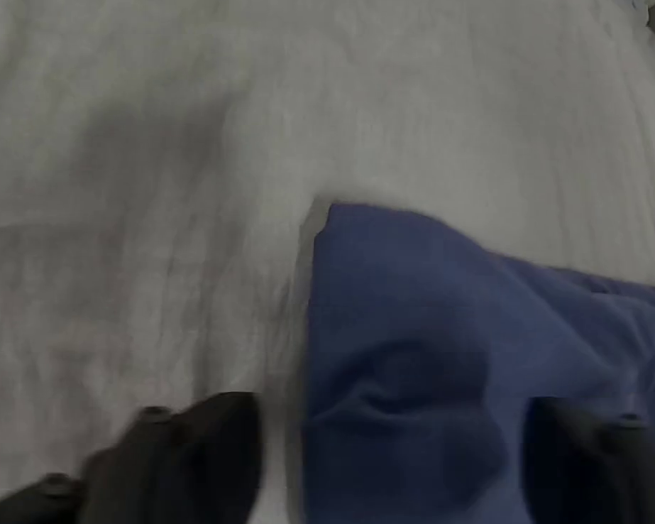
Prompt: The point at <91, 340> is how far from the camera?
Response: approximately 3.9 inches

Prompt: Which is closer to where the photo was taken from, the point at <126, 301> or the point at <559, 182>?
Response: the point at <126, 301>

Prompt: Which is further into the scene, the point at <478, 219> or the point at <97, 40>?
Response: the point at <478, 219>

Prompt: depth of the point at <196, 198>
Response: approximately 4.8 inches

Prompt: How far back from the lens is the point at <278, 140>?
Response: approximately 5.6 inches

Prompt: Tell me how far it is between the point at <196, 198> and the point at <126, 301>.
Response: approximately 1.5 inches

Prompt: Can you measure the point at <97, 40> to the point at <91, 340>?
Response: approximately 3.9 inches

